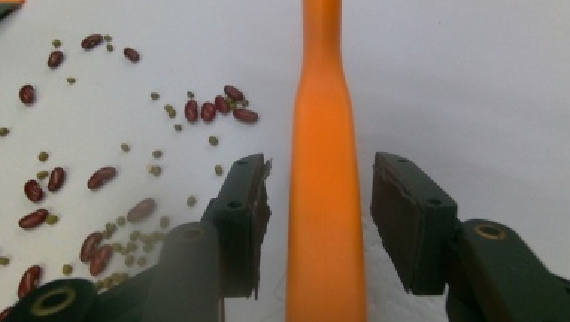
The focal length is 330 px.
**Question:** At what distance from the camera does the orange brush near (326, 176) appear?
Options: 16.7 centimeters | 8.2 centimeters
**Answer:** 8.2 centimeters

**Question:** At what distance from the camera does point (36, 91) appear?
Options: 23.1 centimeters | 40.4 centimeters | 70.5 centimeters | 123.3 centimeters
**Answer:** 23.1 centimeters

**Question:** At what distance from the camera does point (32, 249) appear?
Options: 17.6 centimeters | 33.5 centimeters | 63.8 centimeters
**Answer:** 17.6 centimeters

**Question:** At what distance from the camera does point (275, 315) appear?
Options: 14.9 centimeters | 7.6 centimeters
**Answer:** 14.9 centimeters

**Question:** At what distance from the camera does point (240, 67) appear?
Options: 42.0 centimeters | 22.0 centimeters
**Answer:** 22.0 centimeters

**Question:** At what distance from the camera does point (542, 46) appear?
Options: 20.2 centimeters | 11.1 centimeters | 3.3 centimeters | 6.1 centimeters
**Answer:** 20.2 centimeters

